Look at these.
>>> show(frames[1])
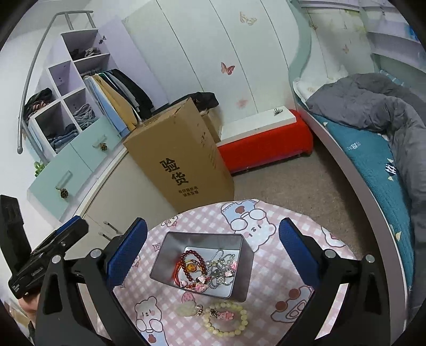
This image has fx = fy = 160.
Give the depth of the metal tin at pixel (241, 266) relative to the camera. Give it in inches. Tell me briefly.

Somewhere near 7.5in.

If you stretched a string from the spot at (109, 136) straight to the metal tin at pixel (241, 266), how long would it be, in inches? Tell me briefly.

Best guess: 43.9in.

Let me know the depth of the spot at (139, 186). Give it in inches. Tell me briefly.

Around 39.6in.

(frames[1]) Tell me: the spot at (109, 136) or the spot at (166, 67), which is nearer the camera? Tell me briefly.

Looks like the spot at (109, 136).

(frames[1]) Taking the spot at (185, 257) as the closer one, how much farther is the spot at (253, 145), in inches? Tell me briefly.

My estimate is 37.4in.

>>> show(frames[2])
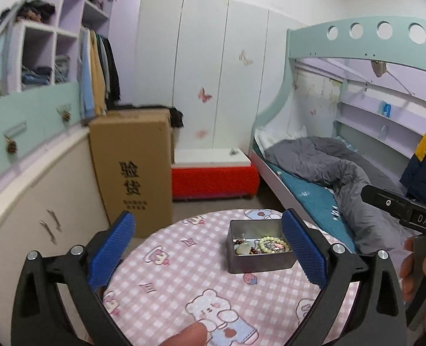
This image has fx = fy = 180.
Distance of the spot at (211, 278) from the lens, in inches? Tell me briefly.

Its depth is about 12.3in.

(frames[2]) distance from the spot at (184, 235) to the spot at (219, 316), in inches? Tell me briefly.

Straight line: 8.2in.

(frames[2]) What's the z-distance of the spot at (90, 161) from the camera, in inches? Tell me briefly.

33.9in from the camera.

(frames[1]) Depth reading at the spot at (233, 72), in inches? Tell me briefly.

About 46.9in.

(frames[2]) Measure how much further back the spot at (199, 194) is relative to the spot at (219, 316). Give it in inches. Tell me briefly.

The spot at (199, 194) sits 50.7in further back.

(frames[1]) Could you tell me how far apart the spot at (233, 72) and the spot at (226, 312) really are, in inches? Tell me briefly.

I get 58.1in.

